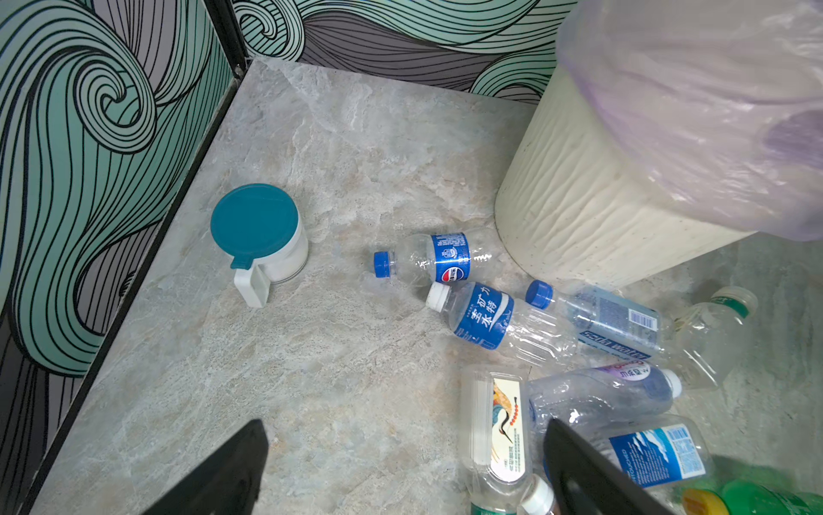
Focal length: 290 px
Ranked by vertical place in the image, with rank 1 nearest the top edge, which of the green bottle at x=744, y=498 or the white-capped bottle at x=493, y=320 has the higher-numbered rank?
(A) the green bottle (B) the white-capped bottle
(A) the green bottle
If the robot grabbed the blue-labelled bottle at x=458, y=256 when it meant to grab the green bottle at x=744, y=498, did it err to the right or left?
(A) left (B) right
(A) left
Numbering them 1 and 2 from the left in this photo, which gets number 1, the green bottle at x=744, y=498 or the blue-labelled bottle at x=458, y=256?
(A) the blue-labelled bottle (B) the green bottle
(A) the blue-labelled bottle
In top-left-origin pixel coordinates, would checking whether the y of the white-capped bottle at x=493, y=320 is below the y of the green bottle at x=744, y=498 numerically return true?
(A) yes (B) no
(A) yes
